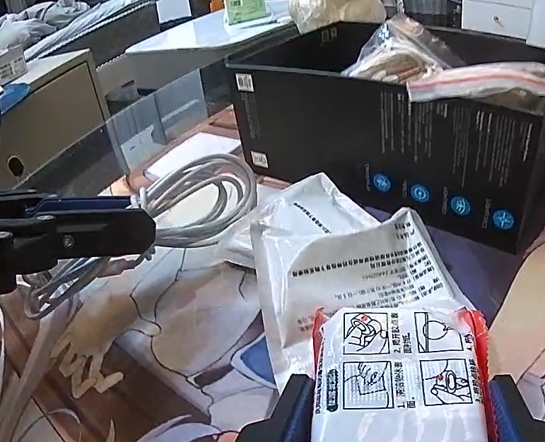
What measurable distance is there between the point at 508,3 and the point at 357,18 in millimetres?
1581

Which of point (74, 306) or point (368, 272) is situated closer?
point (368, 272)

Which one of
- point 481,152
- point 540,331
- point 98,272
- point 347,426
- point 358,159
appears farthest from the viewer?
point 358,159

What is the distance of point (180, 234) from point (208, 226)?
0.01 m

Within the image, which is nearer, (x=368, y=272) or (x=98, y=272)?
(x=368, y=272)

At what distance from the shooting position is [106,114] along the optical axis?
0.79 metres

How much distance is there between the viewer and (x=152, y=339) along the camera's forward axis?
18.8 cm

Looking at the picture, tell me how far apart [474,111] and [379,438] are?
13.0 centimetres

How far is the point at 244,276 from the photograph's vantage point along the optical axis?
20.7 cm

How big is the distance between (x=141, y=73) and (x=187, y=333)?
4.382ft

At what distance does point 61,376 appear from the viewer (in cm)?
18.2

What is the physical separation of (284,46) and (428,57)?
0.302ft

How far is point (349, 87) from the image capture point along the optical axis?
193 mm

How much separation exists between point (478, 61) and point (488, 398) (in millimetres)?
230

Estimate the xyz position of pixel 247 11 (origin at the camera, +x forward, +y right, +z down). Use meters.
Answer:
(1.205, -0.111, -0.625)

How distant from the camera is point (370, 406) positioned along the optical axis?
3.72 inches

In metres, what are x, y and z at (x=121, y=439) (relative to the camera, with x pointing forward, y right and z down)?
(0.150, -0.065, 0.081)

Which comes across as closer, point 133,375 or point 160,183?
point 133,375

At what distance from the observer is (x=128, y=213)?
0.17m

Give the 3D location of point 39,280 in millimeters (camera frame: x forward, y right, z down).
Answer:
(170, -105, 21)

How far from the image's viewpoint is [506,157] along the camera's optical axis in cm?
15.8

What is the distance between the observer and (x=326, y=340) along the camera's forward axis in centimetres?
11.3

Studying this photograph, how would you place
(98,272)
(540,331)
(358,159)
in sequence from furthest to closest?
(358,159)
(98,272)
(540,331)
